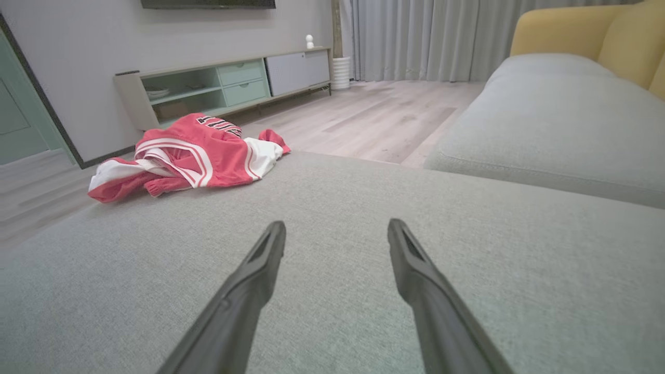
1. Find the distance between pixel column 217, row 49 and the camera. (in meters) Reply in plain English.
Estimated at 2.11 m.
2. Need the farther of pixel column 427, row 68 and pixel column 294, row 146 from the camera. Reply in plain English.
It would be pixel column 427, row 68.
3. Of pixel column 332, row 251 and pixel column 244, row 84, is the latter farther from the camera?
Yep.
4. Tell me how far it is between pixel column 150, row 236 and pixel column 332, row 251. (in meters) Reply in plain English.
Approximately 0.22 m.
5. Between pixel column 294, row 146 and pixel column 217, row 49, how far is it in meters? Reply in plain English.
Approximately 1.28 m.
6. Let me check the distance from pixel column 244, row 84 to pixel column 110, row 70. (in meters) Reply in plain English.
Approximately 0.87 m.
